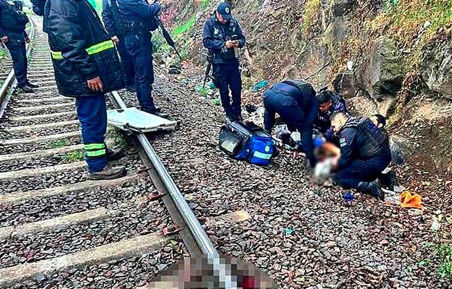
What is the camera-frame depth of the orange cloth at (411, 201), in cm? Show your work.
Opposite edges: (400, 199), (421, 199)
Physical size parallel to the image plane ≈ 22.3 cm
Apparent size = 421 − 400 = 21 px
Focal length ≈ 400 px
Depth = focal length × physical size / apparent size = 400 × 22.3 / 21 = 424.8 cm
